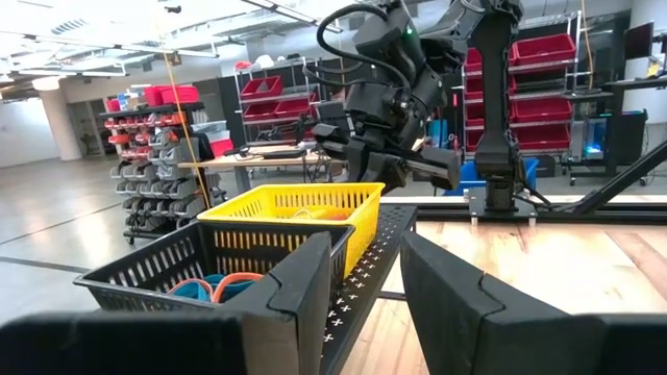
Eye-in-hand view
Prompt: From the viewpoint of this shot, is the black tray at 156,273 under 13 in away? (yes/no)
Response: yes

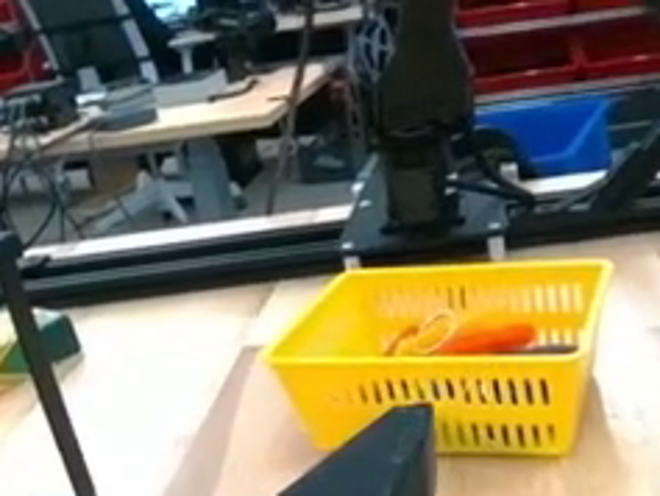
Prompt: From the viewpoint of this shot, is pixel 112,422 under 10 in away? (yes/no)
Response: no

